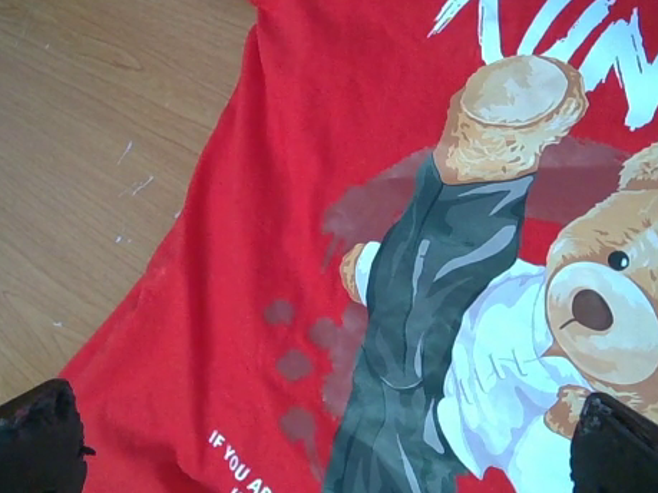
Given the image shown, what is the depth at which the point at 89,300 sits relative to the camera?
38.9 cm

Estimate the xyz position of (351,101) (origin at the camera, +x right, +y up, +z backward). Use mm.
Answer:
(12, 78, -299)

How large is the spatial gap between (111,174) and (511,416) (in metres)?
0.30

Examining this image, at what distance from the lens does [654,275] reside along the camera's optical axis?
237 millimetres

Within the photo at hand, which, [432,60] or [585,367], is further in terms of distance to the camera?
[432,60]

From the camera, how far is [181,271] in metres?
0.33

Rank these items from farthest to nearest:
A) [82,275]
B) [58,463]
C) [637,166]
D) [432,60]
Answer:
[82,275]
[432,60]
[637,166]
[58,463]

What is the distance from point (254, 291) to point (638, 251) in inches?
7.50

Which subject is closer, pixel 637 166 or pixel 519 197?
pixel 637 166

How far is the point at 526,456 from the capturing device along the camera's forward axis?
25.7cm

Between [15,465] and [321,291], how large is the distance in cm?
23.3

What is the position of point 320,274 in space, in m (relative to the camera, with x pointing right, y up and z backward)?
(-0.005, -0.015, -0.306)

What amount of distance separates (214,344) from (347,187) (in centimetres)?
12.3

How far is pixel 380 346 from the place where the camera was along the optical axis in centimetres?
29.1

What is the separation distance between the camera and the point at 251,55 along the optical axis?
32.2 centimetres

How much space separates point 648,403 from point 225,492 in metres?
0.22

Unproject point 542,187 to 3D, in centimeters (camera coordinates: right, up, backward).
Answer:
(9.8, 2.8, -25.8)

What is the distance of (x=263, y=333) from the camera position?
12.22 inches

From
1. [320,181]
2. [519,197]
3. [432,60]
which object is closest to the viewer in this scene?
[519,197]

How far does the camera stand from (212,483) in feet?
1.08

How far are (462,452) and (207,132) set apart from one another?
0.767 feet

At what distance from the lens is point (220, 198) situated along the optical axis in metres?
0.33

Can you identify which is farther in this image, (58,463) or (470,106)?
(470,106)
